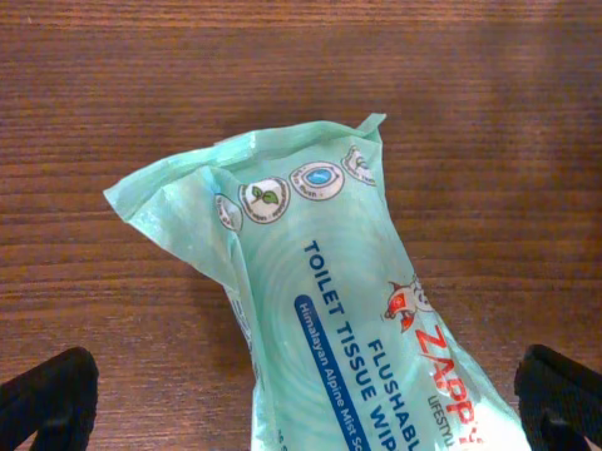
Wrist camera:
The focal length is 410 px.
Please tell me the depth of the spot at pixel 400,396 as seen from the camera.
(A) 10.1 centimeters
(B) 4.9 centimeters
A
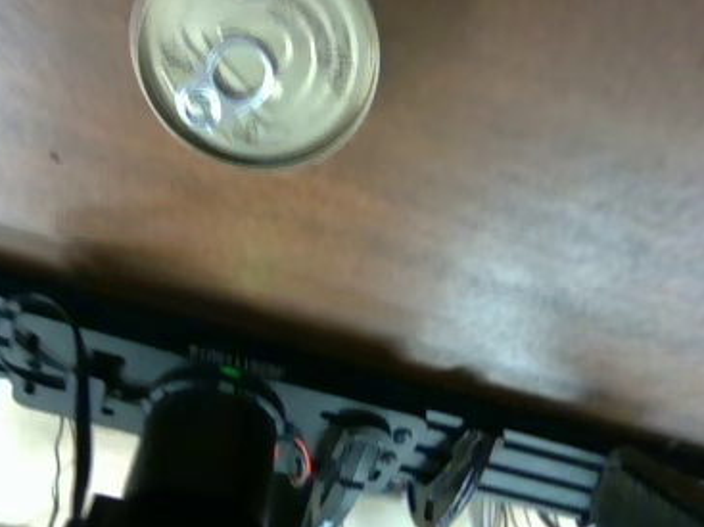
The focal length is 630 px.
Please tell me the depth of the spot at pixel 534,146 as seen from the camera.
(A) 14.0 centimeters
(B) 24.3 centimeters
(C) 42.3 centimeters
B
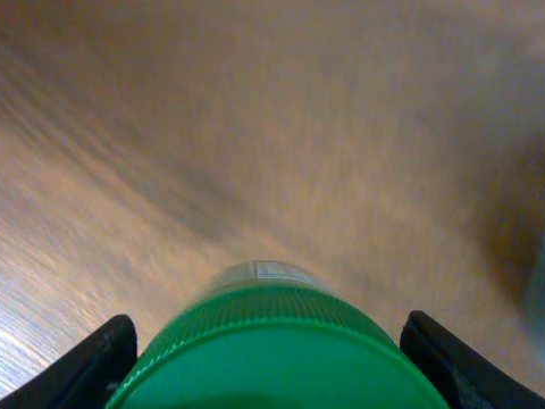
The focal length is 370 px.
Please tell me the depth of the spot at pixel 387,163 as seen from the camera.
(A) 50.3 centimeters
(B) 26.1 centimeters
B
